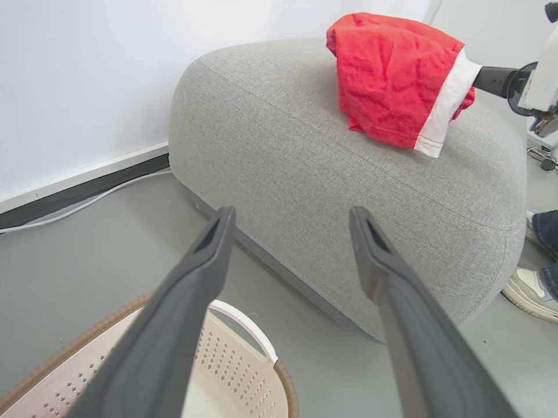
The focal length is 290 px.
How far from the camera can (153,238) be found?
1.669 feet

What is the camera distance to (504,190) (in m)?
0.305

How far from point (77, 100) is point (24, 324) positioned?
1.070ft

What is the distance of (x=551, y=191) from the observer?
1.059 m

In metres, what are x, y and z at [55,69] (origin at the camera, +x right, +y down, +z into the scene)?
(-0.308, -0.193, 0.376)

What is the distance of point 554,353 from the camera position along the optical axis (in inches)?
20.79

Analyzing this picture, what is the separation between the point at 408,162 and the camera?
306 mm

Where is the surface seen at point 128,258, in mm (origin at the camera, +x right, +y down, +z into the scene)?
(-249, 82, 472)

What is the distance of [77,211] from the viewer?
0.502m

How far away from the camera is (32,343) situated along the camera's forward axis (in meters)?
0.352

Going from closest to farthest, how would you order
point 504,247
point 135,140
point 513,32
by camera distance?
point 504,247, point 135,140, point 513,32

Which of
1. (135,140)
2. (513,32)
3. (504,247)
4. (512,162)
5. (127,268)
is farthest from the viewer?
(513,32)

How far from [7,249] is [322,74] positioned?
540mm

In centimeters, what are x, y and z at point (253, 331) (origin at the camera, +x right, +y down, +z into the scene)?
(-2.6, 12.6, 29.4)

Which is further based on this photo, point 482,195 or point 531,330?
point 531,330

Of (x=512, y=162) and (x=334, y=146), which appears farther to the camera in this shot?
(x=512, y=162)

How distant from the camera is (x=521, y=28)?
106.6 centimetres

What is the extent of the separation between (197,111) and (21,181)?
30.2 cm

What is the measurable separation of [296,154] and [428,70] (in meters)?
0.157

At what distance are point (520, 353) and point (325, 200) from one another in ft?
1.725

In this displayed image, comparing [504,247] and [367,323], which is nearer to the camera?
[504,247]

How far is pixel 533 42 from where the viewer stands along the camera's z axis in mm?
1072

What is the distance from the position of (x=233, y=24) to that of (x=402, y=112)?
17.51 inches
